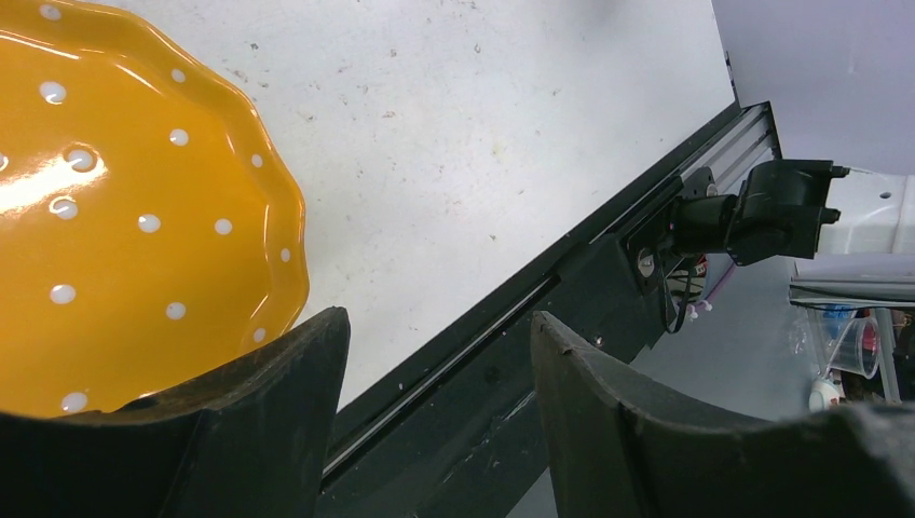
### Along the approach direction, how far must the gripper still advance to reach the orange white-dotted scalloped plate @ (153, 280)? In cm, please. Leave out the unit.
4.1

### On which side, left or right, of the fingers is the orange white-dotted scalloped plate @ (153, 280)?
left

